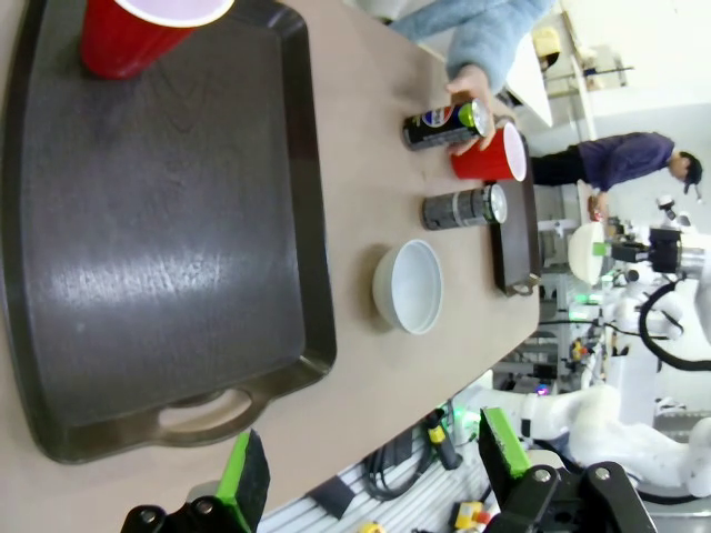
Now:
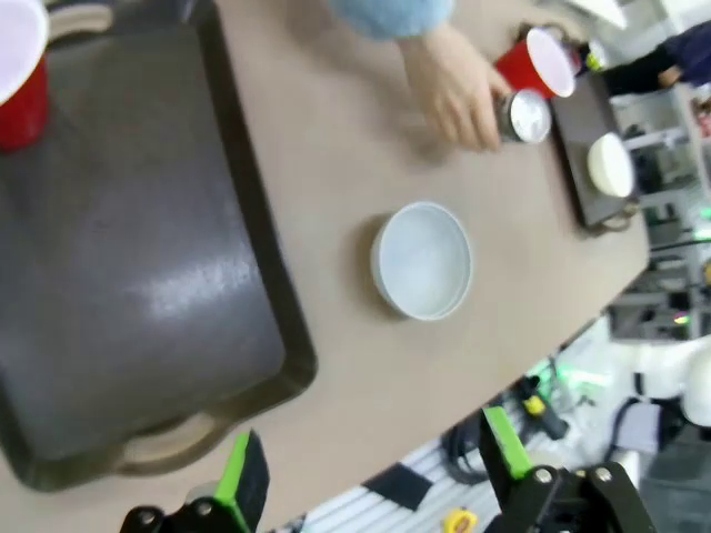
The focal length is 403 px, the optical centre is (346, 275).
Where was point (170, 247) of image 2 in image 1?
[237, 226]
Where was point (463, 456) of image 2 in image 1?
[381, 473]
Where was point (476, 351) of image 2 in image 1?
[425, 369]
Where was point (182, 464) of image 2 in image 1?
[219, 437]
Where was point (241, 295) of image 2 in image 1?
[282, 285]
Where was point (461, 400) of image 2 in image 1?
[412, 408]
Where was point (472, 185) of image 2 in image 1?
[438, 236]
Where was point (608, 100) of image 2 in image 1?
[532, 190]
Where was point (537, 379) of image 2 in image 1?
[442, 411]
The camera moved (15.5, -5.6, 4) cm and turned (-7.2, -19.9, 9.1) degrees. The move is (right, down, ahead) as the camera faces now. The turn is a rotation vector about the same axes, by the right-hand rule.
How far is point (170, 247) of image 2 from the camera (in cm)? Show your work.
In image 1: (237, 226)
Lens distortion: too large to triangulate
Depth by eye ~ 29.9 cm
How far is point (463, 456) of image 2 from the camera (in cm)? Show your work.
In image 1: (381, 473)
Lens distortion: too large to triangulate
Depth by eye ~ 63.3 cm
